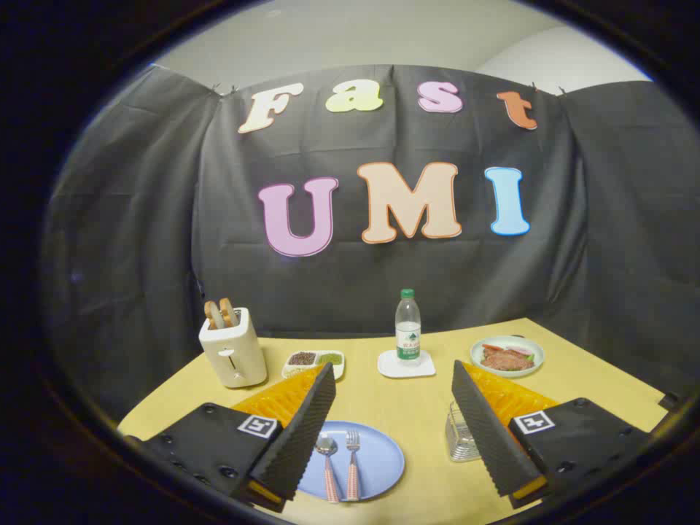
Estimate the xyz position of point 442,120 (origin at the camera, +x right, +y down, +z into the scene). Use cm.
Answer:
(30.3, -60.1, 67.4)

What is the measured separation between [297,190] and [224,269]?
43.9cm

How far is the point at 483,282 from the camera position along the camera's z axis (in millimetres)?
745

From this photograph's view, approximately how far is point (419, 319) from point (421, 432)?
1.006ft

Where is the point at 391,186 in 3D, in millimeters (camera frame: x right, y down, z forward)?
(128, -286, 734)

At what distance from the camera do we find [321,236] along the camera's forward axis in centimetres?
78.6

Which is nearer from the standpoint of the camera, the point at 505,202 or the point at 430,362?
the point at 430,362

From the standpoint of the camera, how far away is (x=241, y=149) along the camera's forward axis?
77.8 centimetres

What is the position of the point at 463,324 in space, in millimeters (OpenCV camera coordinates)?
(403, 260, 765)

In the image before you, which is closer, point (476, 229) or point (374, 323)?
point (476, 229)

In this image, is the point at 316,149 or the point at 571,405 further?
the point at 316,149

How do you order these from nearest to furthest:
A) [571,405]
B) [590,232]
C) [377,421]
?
1. [571,405]
2. [377,421]
3. [590,232]

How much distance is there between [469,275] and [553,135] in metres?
0.827

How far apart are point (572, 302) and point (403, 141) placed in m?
0.973

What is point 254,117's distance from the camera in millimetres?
758

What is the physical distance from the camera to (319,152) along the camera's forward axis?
0.749 m

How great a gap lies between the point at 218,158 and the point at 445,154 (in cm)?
88.9

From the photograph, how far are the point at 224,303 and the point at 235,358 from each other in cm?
15.9

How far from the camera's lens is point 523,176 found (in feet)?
2.161

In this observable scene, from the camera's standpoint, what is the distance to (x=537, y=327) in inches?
22.93

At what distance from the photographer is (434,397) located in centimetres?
39.1

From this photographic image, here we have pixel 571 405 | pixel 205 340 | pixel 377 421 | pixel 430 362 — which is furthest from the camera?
pixel 430 362

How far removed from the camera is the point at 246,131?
2.521ft
